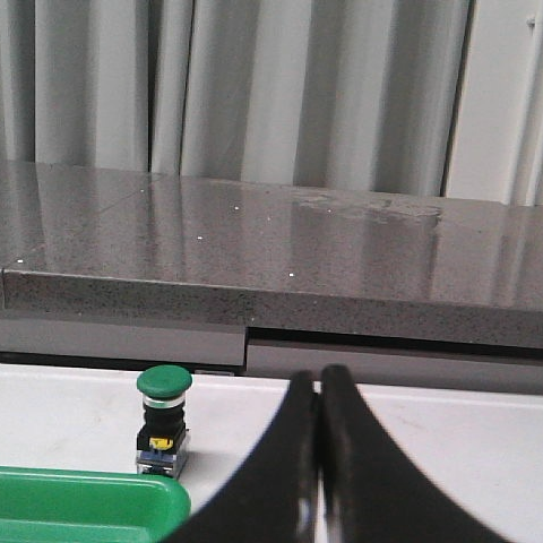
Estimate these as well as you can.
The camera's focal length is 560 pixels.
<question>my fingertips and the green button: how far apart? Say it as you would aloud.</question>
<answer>Thirty-one centimetres</answer>
